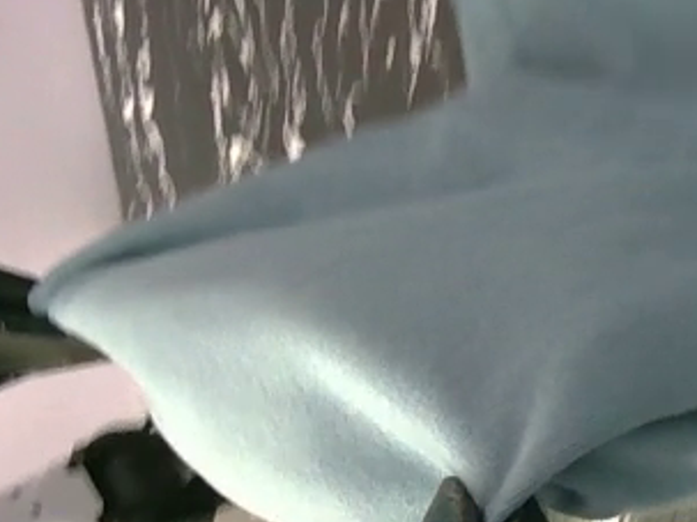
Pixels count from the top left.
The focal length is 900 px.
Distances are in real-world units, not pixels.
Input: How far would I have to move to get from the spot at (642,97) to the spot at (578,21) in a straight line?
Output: Just about 4.3 cm.
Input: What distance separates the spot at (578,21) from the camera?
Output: Close to 31.7 cm.
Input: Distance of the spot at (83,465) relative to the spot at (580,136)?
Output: Somewhere around 47.0 cm.
